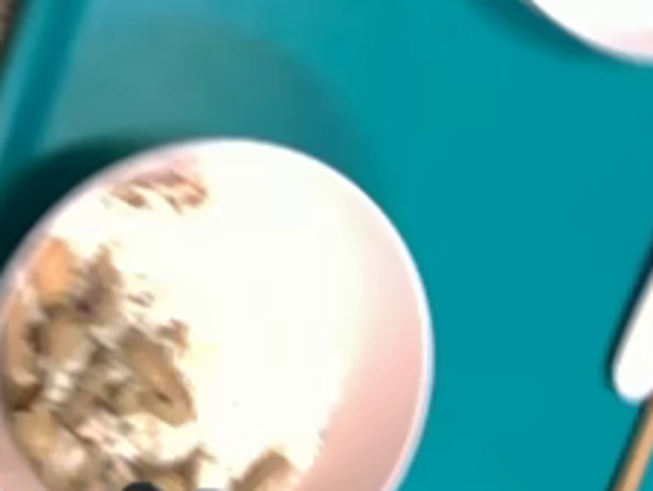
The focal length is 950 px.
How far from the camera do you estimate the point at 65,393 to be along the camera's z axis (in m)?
0.238

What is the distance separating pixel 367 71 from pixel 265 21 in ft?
0.122

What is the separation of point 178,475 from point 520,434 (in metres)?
0.140

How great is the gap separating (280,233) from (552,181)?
11.2 centimetres

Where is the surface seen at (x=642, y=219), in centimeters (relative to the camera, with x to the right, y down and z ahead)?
(11.0, -1.0, 35.5)

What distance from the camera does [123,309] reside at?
243 millimetres

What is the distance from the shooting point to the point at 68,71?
24.4cm

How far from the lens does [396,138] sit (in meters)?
0.299

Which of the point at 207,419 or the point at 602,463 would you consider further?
the point at 602,463

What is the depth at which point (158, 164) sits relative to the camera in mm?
249

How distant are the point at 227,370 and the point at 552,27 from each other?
0.526ft

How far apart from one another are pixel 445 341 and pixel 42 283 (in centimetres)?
14.1

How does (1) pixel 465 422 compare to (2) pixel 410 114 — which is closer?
(2) pixel 410 114

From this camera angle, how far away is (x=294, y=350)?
266 millimetres

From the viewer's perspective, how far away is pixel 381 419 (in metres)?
0.262

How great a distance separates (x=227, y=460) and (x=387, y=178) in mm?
101

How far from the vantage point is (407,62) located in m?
0.297

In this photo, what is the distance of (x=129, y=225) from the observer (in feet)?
0.816

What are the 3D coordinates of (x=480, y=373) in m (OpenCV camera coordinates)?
(0.050, 0.042, 0.331)

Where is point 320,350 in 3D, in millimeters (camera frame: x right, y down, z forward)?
(-3, 29, 269)

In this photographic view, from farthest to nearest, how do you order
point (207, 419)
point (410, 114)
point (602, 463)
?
point (602, 463), point (410, 114), point (207, 419)

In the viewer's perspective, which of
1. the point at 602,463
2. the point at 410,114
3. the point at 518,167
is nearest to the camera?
the point at 410,114

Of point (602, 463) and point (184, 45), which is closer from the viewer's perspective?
point (184, 45)
